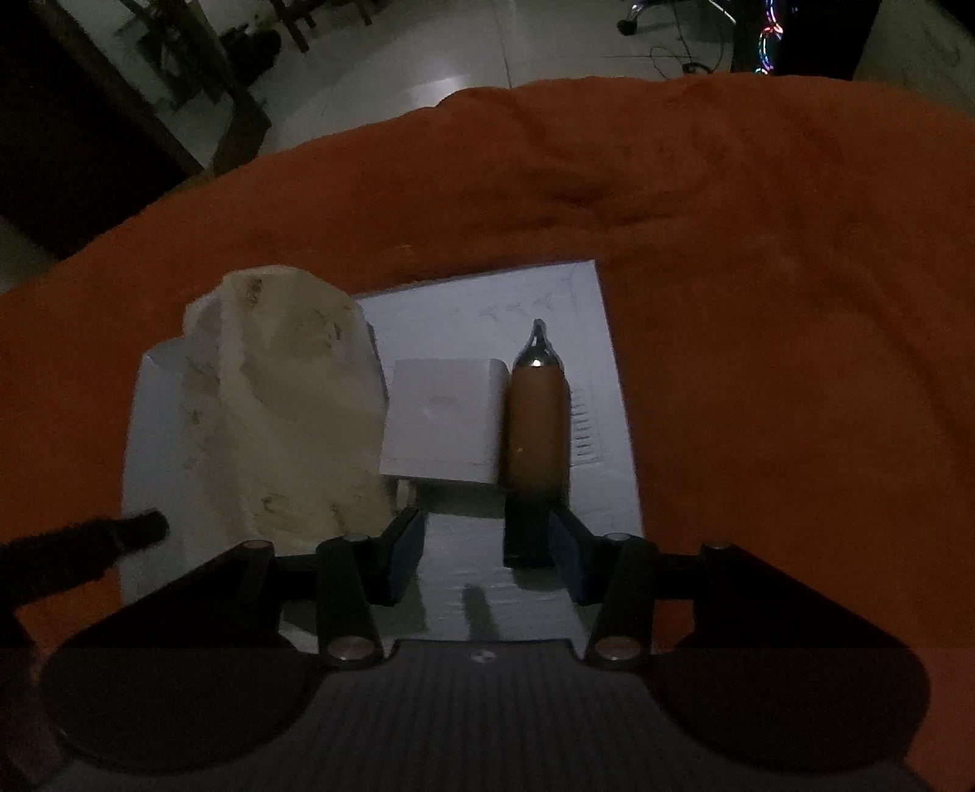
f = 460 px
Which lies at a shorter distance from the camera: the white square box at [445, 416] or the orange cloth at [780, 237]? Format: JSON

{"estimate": "white square box"}

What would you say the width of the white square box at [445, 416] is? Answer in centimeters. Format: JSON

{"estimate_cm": 5}

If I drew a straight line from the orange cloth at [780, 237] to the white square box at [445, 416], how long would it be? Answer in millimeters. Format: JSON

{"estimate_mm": 258}

